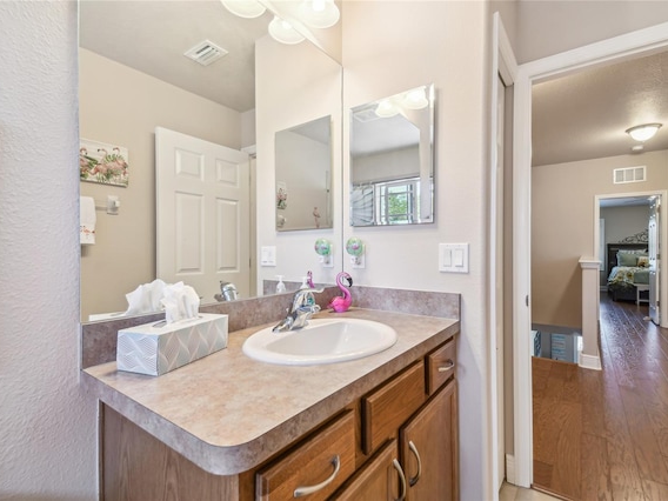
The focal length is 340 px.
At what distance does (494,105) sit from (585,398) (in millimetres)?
2455

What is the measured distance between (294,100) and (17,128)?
1067 mm

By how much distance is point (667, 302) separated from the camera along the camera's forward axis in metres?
4.69

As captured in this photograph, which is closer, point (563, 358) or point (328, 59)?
point (328, 59)

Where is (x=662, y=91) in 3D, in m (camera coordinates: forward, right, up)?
(2.97, 2.96, 1.43)

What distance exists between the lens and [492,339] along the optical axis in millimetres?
1326

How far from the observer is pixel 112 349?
845mm

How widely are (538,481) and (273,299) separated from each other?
1.62 meters

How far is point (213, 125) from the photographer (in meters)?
1.17

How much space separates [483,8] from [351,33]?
25.3 inches

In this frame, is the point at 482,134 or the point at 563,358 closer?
the point at 482,134

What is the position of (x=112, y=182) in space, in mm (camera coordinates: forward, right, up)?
(907, -583, 179)

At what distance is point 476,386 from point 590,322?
2736 millimetres

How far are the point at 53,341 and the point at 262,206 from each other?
2.72 feet

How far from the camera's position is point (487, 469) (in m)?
1.30

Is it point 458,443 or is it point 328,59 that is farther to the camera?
point 328,59

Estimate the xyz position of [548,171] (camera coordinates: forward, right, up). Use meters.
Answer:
(5.58, 3.61, 1.33)

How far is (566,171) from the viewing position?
17.8 feet

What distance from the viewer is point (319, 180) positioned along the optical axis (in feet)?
5.54

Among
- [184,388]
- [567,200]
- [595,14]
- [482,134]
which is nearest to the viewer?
[184,388]

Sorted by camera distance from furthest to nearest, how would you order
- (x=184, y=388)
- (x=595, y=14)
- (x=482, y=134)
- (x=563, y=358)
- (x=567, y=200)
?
(x=567, y=200) > (x=563, y=358) > (x=595, y=14) > (x=482, y=134) > (x=184, y=388)

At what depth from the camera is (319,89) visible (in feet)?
5.43

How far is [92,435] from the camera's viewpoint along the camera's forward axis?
81cm
